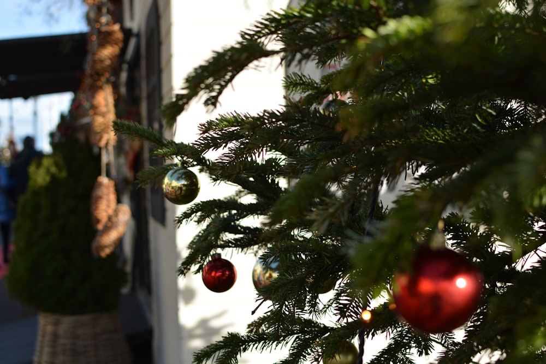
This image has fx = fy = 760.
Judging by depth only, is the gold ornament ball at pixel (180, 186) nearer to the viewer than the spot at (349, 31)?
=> no
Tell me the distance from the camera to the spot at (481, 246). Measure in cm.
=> 103.6
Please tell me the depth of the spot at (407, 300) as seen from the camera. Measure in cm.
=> 89.0
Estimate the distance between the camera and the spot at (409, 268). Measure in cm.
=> 88.6
